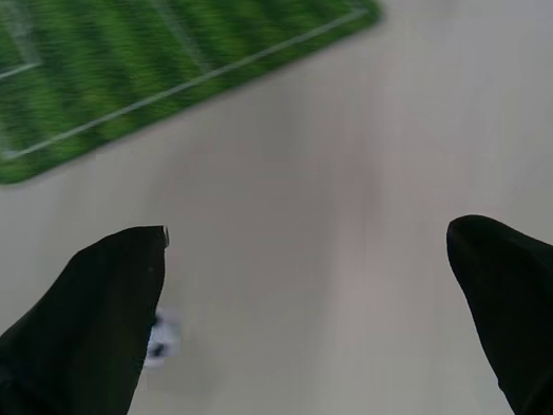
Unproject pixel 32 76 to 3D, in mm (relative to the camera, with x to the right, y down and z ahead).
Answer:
(-118, -63, 203)

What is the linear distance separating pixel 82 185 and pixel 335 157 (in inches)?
4.46

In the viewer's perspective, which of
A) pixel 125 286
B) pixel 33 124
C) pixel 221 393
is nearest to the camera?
pixel 125 286

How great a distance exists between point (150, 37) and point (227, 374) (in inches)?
6.89

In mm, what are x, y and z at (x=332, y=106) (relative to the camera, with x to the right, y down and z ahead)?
(29, -52, 213)

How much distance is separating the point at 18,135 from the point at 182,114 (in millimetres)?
72

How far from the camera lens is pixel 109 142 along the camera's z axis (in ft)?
0.63

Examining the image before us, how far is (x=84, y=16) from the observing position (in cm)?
22.6

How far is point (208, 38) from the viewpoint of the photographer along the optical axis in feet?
0.74

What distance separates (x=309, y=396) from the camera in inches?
5.94

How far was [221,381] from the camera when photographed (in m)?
0.14

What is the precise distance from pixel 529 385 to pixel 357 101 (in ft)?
0.56

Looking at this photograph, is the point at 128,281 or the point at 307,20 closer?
the point at 128,281

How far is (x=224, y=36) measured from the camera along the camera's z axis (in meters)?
0.23

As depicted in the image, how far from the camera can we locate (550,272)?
0.07 m

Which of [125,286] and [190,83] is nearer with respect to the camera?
[125,286]

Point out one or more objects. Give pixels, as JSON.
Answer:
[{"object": "ball", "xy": [159, 337]}]

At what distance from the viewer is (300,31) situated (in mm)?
236
